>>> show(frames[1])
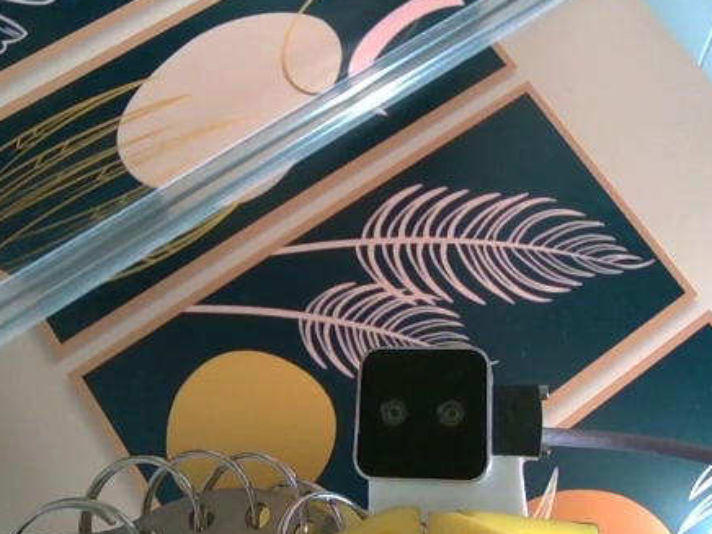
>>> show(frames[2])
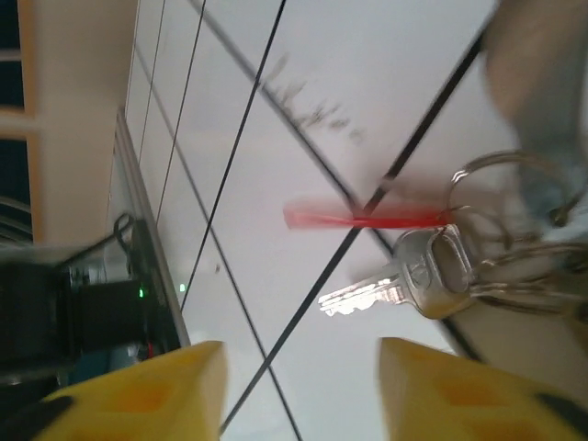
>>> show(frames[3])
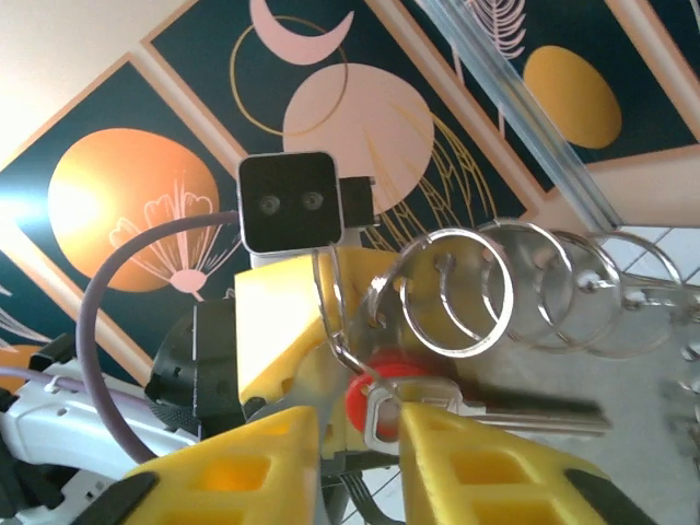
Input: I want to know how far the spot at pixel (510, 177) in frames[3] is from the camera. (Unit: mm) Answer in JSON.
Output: {"value_mm": 754}
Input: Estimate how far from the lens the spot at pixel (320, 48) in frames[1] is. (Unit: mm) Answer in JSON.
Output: {"value_mm": 679}
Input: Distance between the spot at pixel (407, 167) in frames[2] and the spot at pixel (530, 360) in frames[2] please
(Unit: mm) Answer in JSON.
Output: {"value_mm": 58}
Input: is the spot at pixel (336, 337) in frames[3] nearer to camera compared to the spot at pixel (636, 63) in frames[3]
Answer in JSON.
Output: {"value": true}
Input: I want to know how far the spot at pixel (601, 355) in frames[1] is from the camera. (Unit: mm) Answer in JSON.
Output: {"value_mm": 702}
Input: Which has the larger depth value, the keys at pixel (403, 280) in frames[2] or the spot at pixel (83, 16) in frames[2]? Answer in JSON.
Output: {"value": "spot at pixel (83, 16) in frames[2]"}
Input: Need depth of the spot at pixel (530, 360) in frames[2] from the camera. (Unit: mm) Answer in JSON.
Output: {"value_mm": 81}
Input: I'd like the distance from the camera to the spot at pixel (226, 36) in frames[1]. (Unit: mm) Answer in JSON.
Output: {"value_mm": 584}
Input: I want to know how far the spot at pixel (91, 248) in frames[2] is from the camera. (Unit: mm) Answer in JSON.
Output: {"value_mm": 349}
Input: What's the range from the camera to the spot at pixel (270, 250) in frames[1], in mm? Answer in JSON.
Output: {"value_mm": 746}
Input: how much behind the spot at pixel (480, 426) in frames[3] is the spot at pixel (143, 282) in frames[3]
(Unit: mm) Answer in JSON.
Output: {"value_mm": 628}
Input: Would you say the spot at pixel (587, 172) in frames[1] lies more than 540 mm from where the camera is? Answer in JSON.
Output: {"value": true}
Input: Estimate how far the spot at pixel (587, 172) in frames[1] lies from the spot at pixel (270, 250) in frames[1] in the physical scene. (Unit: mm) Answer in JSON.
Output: {"value_mm": 385}
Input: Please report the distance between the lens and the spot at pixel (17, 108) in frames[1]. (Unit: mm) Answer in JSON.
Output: {"value_mm": 517}
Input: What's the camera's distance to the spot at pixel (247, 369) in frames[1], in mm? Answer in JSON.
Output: {"value_mm": 711}
